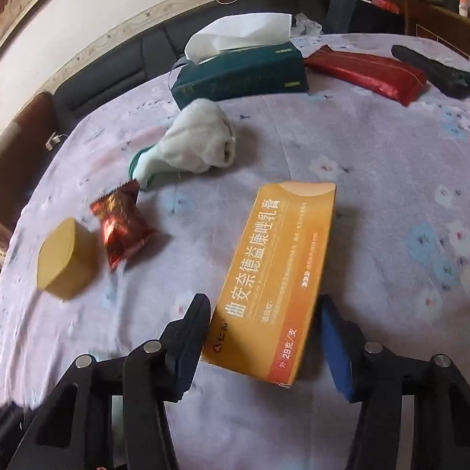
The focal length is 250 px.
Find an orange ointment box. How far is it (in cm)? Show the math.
Position in the image: (278, 279)
Edge pixels: (230, 264), (320, 288)
Apparent span = √((320 - 230)² + (288 - 264)²) = 93 px
Real span ≈ 4.6 cm
Distance from the camera = focal length × real span / apparent span = 250 × 4.6 / 93 = 12.4 cm
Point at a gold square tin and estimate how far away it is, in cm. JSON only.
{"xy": [65, 259], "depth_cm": 15.4}
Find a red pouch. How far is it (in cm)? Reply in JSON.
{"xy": [370, 72], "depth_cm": 21.6}
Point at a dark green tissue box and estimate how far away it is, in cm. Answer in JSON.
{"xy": [242, 72], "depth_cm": 21.2}
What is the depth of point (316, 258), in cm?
11.5
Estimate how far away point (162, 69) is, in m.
0.99
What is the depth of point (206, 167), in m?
0.19
